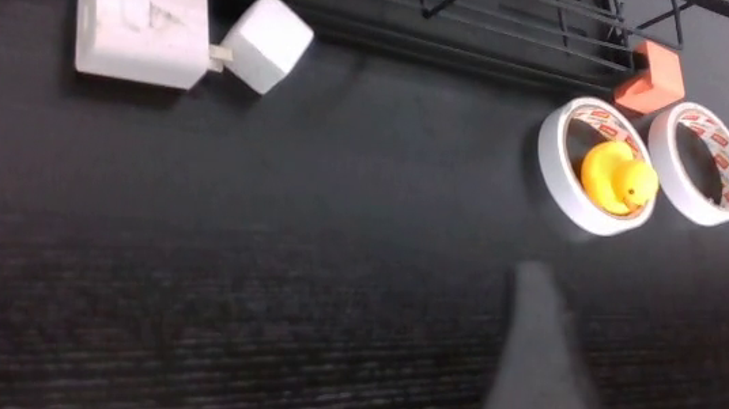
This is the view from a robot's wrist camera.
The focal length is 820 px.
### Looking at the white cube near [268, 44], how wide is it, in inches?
1.5in

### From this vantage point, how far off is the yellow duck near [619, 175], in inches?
21.5in

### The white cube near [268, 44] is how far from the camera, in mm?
429mm

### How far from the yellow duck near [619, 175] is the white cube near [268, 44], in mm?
254mm

